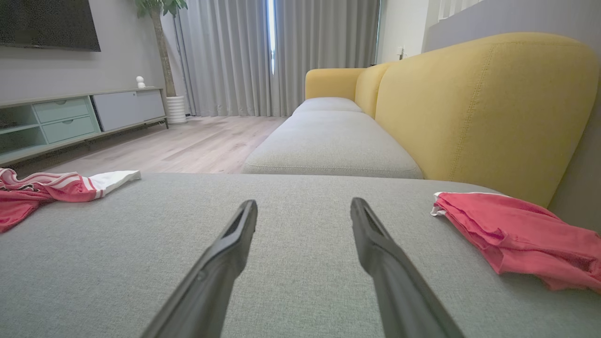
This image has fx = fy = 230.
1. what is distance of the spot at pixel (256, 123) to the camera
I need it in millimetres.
3199mm.
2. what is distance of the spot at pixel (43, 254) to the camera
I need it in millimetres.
273mm.
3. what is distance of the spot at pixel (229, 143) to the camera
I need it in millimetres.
2222mm.
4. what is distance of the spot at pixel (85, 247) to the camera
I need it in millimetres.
283mm.
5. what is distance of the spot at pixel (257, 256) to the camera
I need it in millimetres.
265mm.
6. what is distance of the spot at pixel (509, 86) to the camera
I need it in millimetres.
490mm.
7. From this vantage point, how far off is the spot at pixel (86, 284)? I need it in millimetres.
Somewhere near 236mm.
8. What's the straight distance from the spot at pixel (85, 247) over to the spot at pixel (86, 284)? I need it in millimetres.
They're about 70mm apart.
